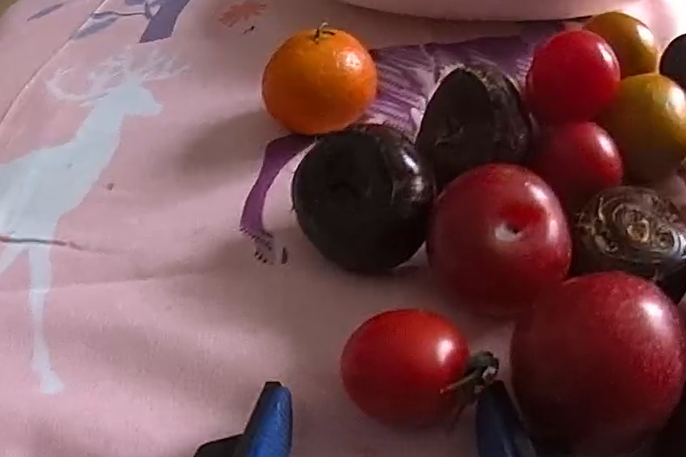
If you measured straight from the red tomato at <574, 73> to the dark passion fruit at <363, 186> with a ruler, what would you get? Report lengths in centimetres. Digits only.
7.7

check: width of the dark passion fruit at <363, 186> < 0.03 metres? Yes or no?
No

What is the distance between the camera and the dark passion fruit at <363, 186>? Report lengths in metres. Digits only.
0.147

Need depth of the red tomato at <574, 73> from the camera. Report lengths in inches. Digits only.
6.0

